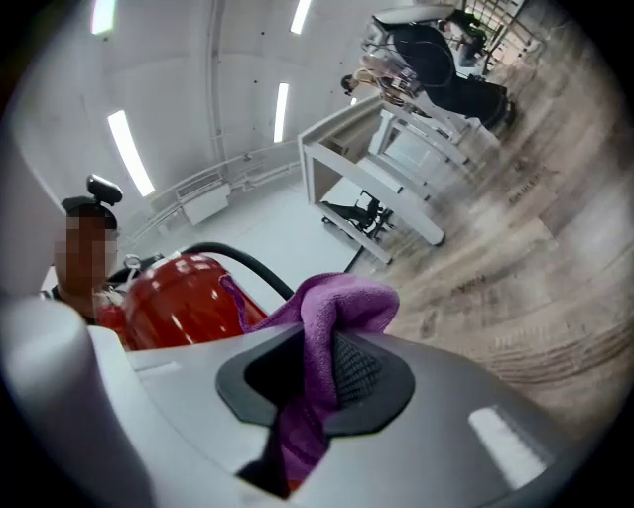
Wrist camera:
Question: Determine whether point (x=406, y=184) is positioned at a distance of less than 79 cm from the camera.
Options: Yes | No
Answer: No

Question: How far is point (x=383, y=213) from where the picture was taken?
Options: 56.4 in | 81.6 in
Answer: 81.6 in

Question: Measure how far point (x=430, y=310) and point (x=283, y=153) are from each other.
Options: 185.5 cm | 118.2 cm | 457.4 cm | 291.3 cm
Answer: 457.4 cm

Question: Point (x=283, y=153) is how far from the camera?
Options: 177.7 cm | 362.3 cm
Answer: 362.3 cm

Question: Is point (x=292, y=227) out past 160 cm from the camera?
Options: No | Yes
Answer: Yes

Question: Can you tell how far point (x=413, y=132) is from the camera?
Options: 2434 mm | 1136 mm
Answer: 1136 mm

